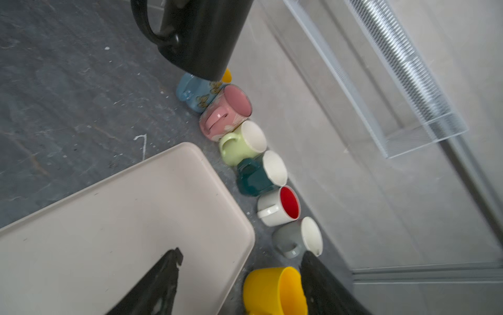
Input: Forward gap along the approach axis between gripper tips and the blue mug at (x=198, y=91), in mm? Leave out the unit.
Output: 382
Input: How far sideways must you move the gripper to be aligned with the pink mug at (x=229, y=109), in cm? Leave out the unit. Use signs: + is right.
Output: -1.9
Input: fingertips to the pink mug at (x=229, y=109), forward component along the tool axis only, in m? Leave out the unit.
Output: 0.324
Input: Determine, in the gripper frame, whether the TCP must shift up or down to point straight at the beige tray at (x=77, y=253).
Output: down
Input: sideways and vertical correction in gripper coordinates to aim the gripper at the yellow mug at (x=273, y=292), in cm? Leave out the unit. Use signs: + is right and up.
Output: +5.7, -23.0
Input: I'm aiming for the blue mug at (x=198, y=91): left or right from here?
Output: left
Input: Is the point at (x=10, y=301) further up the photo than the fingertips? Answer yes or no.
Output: No.
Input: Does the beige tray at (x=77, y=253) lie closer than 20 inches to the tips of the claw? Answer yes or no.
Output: Yes.
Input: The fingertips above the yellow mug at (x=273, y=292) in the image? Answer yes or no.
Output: Yes.
